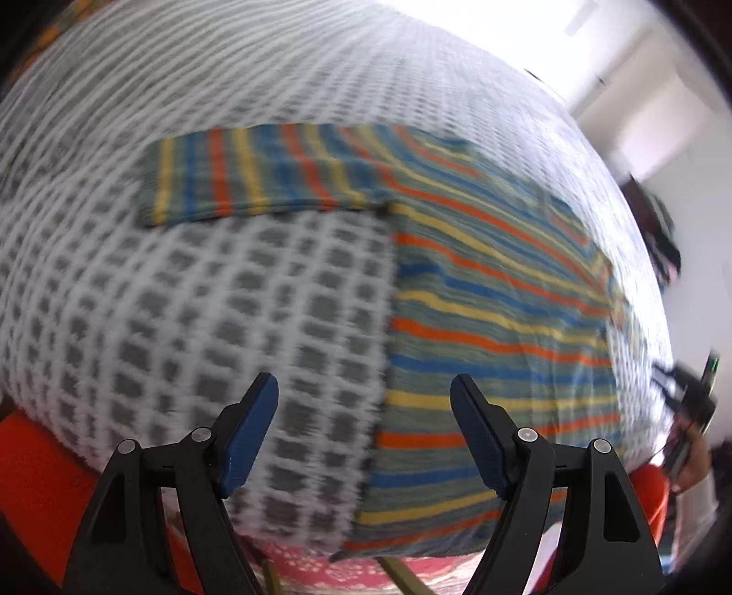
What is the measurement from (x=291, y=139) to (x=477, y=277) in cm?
18.2

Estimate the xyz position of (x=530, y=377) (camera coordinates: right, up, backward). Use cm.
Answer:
(11.9, -5.4, -17.1)

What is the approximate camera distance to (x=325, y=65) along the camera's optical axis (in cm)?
27.5

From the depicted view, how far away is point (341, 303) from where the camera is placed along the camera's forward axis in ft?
0.51

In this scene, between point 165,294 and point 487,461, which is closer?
point 487,461

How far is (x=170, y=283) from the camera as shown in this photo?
0.404 feet

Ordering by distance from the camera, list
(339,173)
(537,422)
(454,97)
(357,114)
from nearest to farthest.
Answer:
(537,422) → (339,173) → (357,114) → (454,97)

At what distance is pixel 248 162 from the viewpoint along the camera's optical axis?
0.573ft

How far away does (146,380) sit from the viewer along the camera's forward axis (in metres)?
0.10

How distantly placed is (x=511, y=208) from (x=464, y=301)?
15.4cm

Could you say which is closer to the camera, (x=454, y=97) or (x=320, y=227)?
(x=320, y=227)

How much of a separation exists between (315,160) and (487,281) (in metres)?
0.16

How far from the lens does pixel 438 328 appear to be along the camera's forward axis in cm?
16.3

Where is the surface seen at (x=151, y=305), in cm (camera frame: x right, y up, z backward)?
(-10.7, -0.2, -11.4)

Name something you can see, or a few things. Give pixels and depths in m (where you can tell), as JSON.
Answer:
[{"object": "orange cushion", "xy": [32, 462]}, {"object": "striped shirt", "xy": [481, 293], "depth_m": 0.187}, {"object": "grey-and-white checked blanket", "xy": [206, 321], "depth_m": 0.123}]

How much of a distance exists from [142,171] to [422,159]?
0.24 meters

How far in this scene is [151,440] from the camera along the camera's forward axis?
9.1 cm

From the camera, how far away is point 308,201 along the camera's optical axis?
0.18 metres
